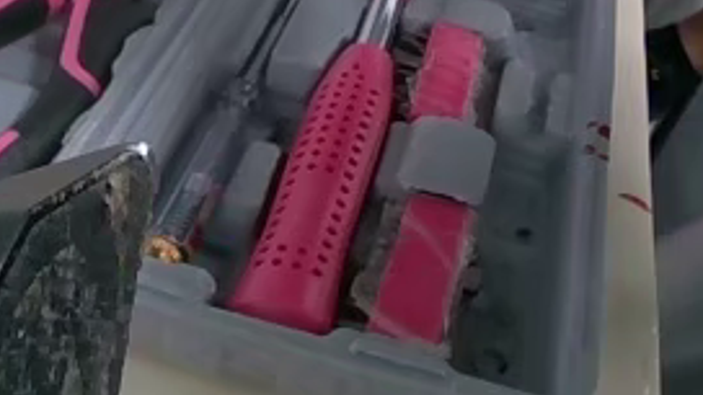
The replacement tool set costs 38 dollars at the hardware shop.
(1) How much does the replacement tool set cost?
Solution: The replacement tool set costs 38 dollars.
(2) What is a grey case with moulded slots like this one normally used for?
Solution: Storing and carrying tools
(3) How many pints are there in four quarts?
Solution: There are eight pints in four quarts.
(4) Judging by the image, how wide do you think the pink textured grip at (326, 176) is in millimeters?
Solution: ~22mm
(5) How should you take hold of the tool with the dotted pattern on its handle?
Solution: I should close my gripper around the middle of the handle and lift it gently clear of the grey holders.
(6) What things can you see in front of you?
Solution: A grey moulded case, a pink-handled tool, other tools with pink parts
